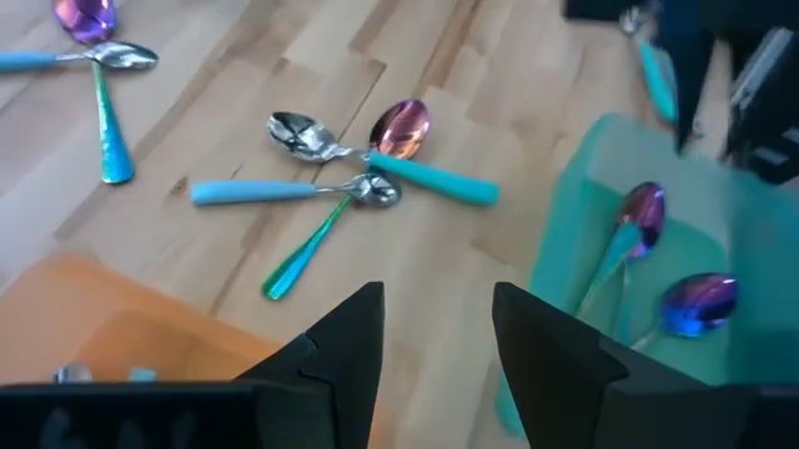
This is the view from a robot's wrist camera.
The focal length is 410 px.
Query: If an object at the centre and the thin teal handle at (117,162) were listed from left to right, would the thin teal handle at (117,162) be listed after or before the centre object?
Result: Before
Query: If you index the photo as a matrix with rows counted from the top, does the silver spoon at (372,191) sit in an earlier row than the purple spoon at (95,30)?
Result: No
Query: If this photo were mirrored top-to-bottom, would the silver spoon at (372,191) appear on the right or left of the purple spoon at (95,30)?
Result: Right
Query: In a photo editor, should I drag the purple spoon at (95,30) right or left to bring it horizontally closer to the silver spoon at (372,191)?
Result: Right
Query: A person faces the camera. To push the pale-blue handle at (467,188) toward the thin teal handle at (117,162), which way should they slide it, their right or left?
Result: Right
